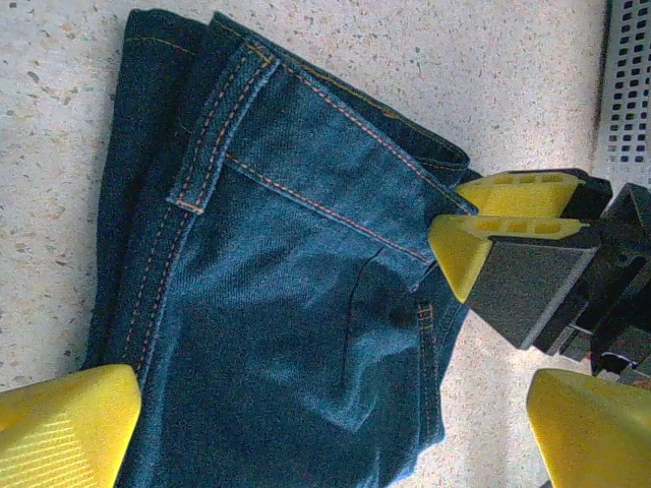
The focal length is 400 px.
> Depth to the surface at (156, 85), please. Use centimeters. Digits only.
15.0
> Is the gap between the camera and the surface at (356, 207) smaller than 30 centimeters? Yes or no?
Yes.
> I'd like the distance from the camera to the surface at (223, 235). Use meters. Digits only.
0.156
